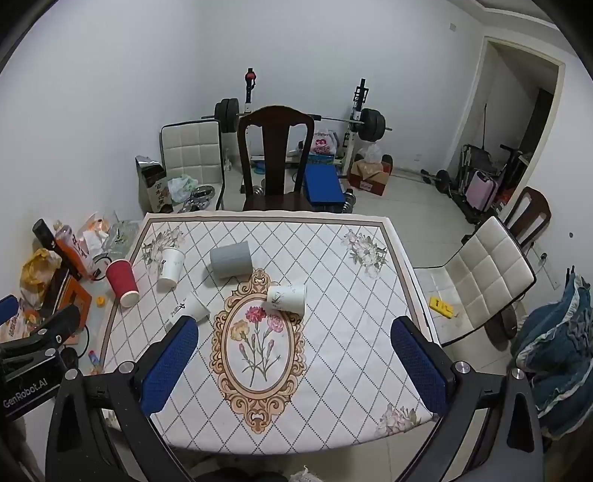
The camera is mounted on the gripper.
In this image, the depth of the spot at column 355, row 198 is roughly 1.96 meters.
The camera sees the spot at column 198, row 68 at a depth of 1.48 meters.
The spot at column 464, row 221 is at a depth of 2.16 meters.
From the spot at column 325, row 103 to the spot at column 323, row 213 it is 1.74 meters.
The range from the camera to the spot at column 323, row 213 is 0.79 meters.
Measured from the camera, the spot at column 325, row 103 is 1.97 meters away.
